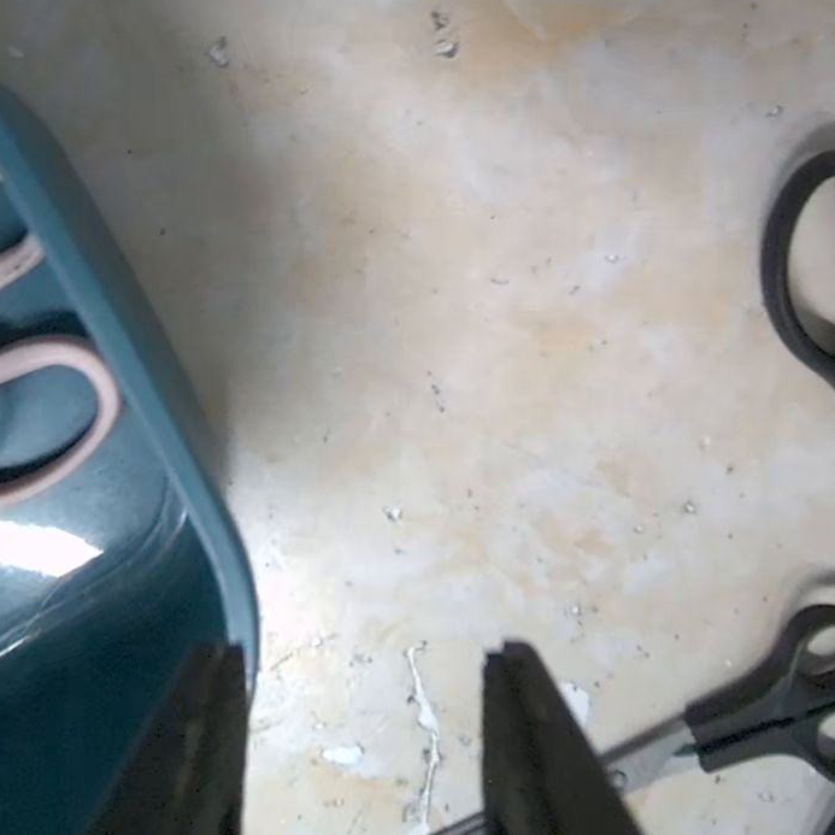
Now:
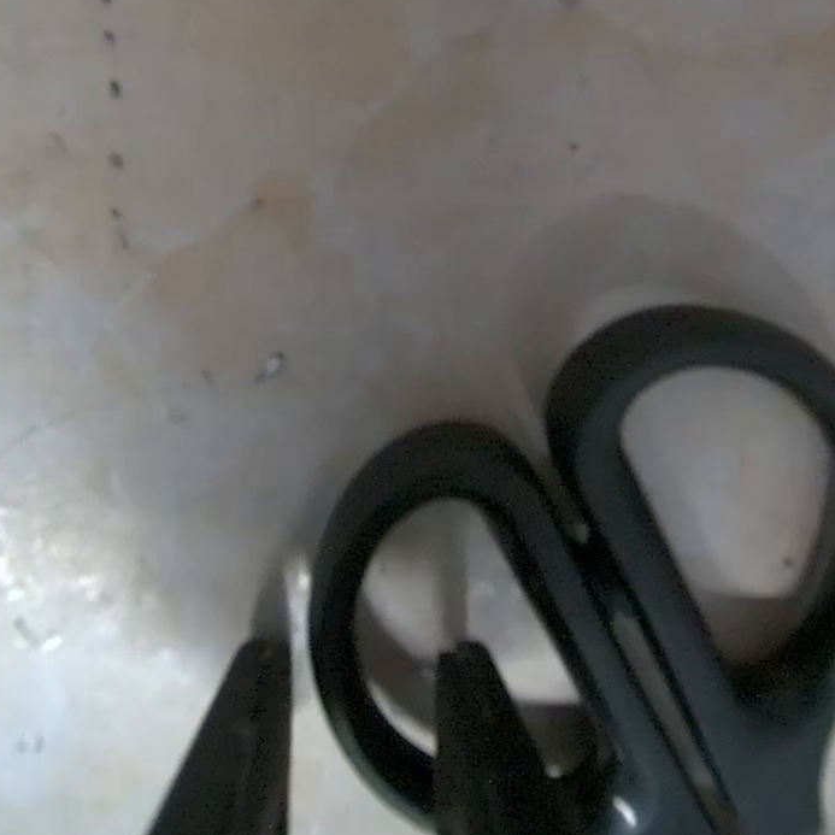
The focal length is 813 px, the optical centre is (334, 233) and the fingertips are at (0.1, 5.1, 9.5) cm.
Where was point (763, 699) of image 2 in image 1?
out of view
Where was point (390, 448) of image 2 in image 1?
[814, 158]
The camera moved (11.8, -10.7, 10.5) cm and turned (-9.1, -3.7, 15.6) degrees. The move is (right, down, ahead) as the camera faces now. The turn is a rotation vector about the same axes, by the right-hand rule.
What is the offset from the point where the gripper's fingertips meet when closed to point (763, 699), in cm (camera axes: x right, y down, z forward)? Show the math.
Match in image 1: out of view, so can't triangulate
Estimated depth ≈ 10.1 cm
Right of the camera ≈ 5.3 cm
Down from the camera ≈ 5.4 cm
Offset = (right, down, depth) - fingertips = (5.3, 5.4, 10.1) - (0.1, 5.1, 9.5) = (5.2, 0.3, 0.6) cm
Between the fingers? no
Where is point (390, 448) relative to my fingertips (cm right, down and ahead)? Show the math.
Match in image 1: (814, 158)
Lens distortion: small
With the camera's turn undone = (814, 158) rotated by (9.1, 3.7, -15.6) degrees = (849, -126)
Disparity in y = -126 - 448 = -574 px
Pixels from centre = -126 - 233 = -359 px
Depth = (focal length · move down - pixels from centre · move ahead) / disparity = (813 · (-10.7) - (-359) · 10.5) / (-574) = (-8699.1 - (-3769.5)) / (-574) = -4929.6 / (-574) = 8.6 cm
Right of the camera ≈ 0.6 cm
Down from the camera ≈ 2.1 cm
Offset = (right, down, depth) - fingertips = (0.6, 2.1, 8.6) - (0.1, 5.1, 9.5) = (0.5, -3.0, -0.9) cm
Between the fingers? no
